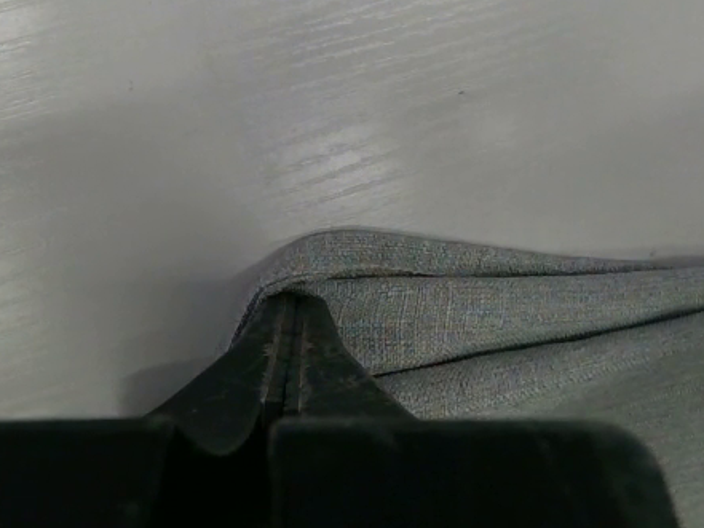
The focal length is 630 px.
How far does the camera sit from the point at 364,96? Measure in inches.
I'd estimate 5.2 in.
Of the two, the point at 684,18 and the point at 55,252, which one is farther back?
Farther: the point at 684,18
Need depth of the point at 88,307 from the camera. Measure in inches.
I'd say 5.2 in.
distance the point at 55,198 and the point at 412,83
Measure in inches.
The distance is about 3.1 in.
